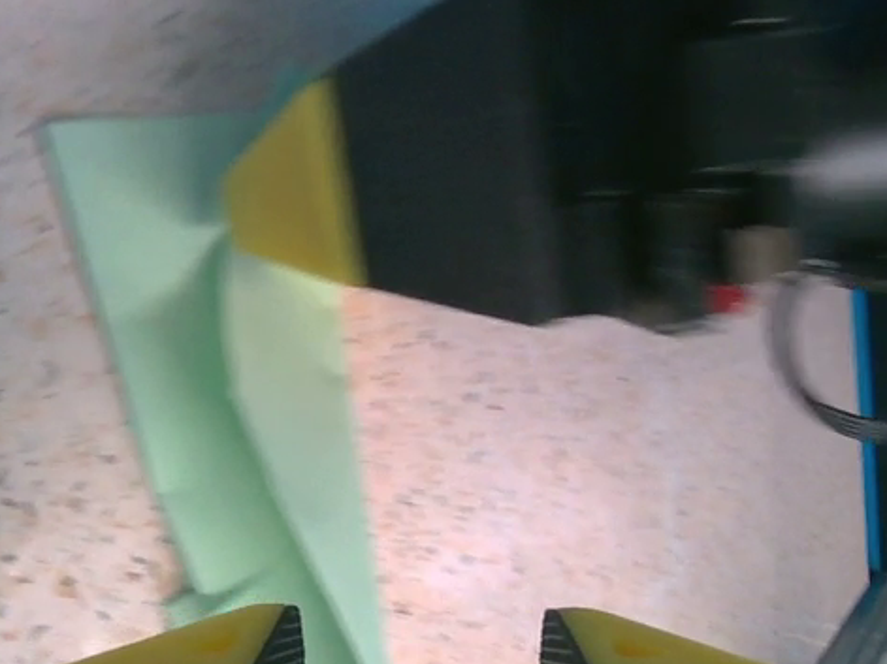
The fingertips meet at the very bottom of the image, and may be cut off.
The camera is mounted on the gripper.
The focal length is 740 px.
Query: how far till the fingertips are even with the mint-green paper at (226, 339)
Use millimeters. Reply in plain English.
Result: For the fingertips to be even with the mint-green paper at (226, 339), the arm must advance 79 mm.
Query: how do i move the hand so it points straight at the mint-green paper at (226, 339), left/right and up/down
Use millimeters. Reply in plain English.
Result: The gripper is lined up with the mint-green paper at (226, 339) once it moves 44 mm to the left and 6 mm up.
